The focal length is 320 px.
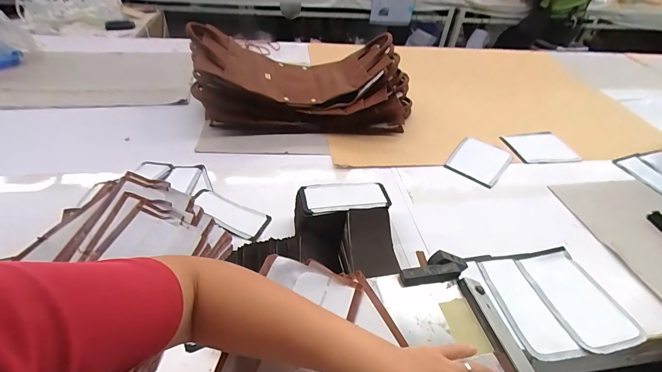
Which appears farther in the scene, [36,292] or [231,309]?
[231,309]

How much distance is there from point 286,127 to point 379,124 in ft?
0.86

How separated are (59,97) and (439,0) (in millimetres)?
2038

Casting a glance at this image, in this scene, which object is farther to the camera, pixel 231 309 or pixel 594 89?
pixel 594 89

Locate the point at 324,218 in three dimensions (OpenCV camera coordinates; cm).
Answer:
(-1.2, 5.9, 58.6)

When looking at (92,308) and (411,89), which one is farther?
(411,89)

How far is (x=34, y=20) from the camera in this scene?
1427mm

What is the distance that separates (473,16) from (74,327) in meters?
2.71

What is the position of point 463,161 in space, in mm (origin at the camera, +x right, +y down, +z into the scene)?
(346, -65, 847)

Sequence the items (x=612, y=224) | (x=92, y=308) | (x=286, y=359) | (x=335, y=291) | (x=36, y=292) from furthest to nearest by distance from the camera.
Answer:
1. (x=612, y=224)
2. (x=335, y=291)
3. (x=286, y=359)
4. (x=92, y=308)
5. (x=36, y=292)

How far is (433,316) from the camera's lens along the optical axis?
395mm

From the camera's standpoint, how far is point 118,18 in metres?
1.46

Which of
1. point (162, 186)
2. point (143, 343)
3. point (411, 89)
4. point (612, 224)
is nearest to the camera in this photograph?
point (143, 343)

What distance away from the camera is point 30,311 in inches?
6.96

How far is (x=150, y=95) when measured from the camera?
1.03 meters

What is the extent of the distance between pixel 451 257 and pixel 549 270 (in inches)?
11.54

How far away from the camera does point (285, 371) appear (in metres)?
0.33

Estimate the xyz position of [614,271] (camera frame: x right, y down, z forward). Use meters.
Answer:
(0.543, 0.165, 0.621)

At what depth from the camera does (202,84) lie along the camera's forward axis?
924 mm

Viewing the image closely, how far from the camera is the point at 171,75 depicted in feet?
3.54

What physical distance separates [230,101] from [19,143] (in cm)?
58.6

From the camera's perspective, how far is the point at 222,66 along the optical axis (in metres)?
0.87

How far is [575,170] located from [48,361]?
104.7 centimetres
